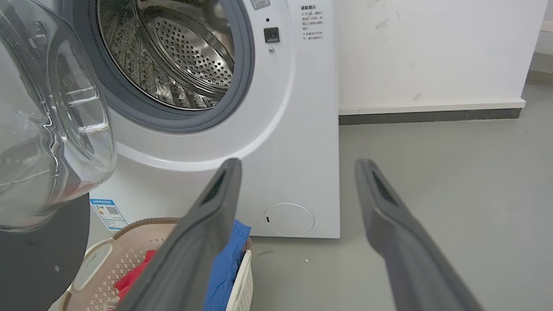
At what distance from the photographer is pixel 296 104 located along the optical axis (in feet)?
1.556

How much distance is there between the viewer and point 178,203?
0.667 m

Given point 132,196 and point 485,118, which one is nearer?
point 132,196

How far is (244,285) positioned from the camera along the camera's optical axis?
474 mm

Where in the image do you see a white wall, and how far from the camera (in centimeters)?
(434, 25), 87.5 centimeters

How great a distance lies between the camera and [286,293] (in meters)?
0.599

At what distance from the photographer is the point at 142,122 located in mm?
575

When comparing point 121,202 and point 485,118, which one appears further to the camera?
point 485,118

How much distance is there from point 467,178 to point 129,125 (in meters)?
0.869

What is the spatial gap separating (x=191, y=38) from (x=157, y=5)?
0.118 m

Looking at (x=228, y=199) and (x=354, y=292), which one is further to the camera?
(x=354, y=292)

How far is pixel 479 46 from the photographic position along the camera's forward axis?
88.7 centimetres

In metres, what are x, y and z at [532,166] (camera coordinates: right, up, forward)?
(0.750, -0.033, 0.787)

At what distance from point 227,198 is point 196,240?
0.018 m

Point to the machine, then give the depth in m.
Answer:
(295, 118), 0.490 m

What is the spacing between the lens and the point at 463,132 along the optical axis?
0.978 metres

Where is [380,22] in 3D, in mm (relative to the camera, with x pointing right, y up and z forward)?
(333, 429, 903)

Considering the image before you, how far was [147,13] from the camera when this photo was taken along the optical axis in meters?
0.798

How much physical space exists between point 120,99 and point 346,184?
23.91 inches
